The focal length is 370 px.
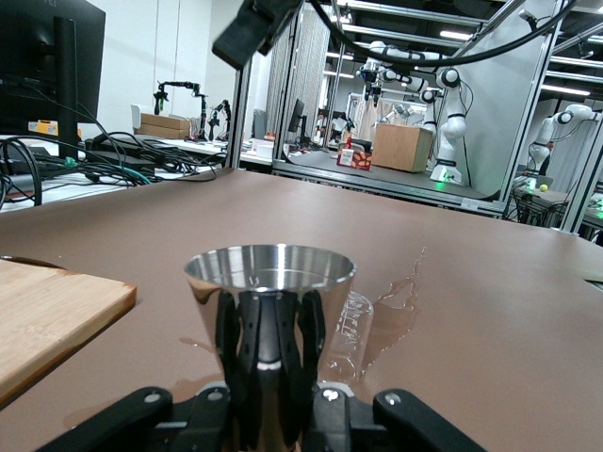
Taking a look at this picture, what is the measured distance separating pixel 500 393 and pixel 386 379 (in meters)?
0.098

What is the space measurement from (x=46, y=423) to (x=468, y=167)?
2612 mm

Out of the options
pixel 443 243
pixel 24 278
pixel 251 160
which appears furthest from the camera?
pixel 251 160

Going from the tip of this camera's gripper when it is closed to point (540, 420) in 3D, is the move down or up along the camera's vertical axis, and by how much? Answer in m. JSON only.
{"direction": "down", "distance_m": 0.082}

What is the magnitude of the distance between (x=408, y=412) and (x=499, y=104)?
247.3cm

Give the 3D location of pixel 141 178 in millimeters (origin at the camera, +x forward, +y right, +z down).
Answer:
(858, -384, -122)

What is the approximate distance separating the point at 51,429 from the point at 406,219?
86.7 cm

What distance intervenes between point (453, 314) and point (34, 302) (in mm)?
419

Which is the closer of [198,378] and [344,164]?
[198,378]

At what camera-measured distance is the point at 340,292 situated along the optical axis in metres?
0.099

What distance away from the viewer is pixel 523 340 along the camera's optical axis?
15.67 inches

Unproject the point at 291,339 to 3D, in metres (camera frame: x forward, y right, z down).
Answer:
(0.089, -0.003, 0.027)

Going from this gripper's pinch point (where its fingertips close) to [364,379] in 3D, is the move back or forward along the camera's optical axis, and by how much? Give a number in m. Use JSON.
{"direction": "forward", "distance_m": 0.124}

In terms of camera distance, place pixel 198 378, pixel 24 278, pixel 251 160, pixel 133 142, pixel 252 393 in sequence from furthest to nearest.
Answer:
pixel 251 160
pixel 133 142
pixel 24 278
pixel 198 378
pixel 252 393

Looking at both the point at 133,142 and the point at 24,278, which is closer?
the point at 24,278

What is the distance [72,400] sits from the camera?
0.719 ft

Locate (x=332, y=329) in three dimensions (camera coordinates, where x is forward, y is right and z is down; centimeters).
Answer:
(9.8, 0.7, 2.7)

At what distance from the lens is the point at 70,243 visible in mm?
443

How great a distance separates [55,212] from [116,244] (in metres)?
0.165

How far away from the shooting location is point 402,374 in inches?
11.89

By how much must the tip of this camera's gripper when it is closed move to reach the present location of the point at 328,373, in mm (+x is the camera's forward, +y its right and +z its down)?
(121, 29, 50)

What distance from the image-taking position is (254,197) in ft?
2.979

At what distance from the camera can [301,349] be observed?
89 millimetres

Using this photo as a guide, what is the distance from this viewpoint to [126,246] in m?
0.467

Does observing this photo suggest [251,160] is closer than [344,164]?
Yes

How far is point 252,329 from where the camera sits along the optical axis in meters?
0.088

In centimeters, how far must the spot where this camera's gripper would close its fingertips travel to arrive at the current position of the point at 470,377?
22.4
